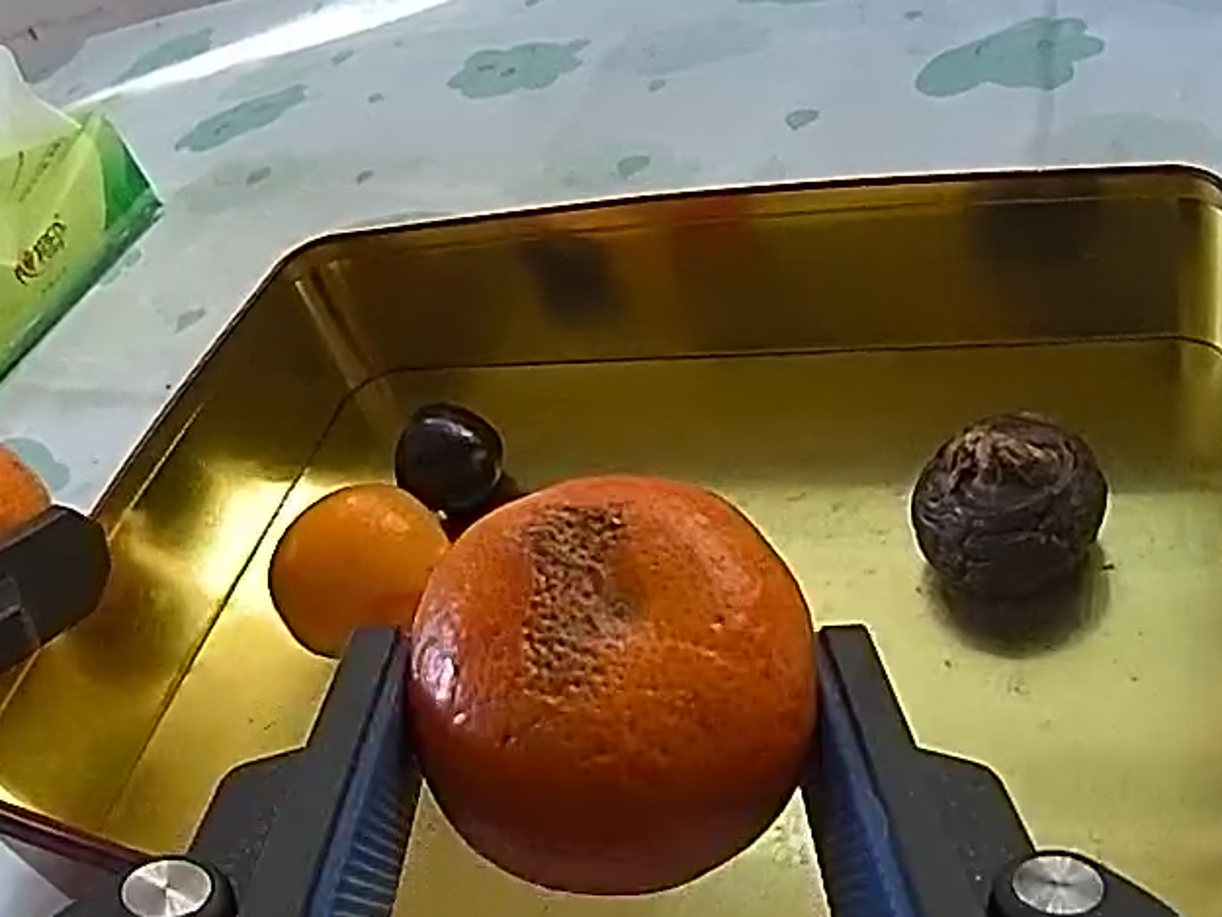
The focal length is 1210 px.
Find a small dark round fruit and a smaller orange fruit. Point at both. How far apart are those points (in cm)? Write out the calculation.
Small dark round fruit: at (1011, 501), depth: about 21.1 cm
Smaller orange fruit: at (360, 554), depth: about 24.4 cm
Gap across the image: about 12.6 cm
Depth gap = 24.4 - 21.1 = 3.3 cm
Distance = sqrt(gap across the image^2 + depth gap^2) = sqrt(12.6^2 + 3.3^2) = 13.0 cm
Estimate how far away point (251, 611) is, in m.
0.281
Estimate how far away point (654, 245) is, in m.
0.285
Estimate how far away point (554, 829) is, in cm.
9.8
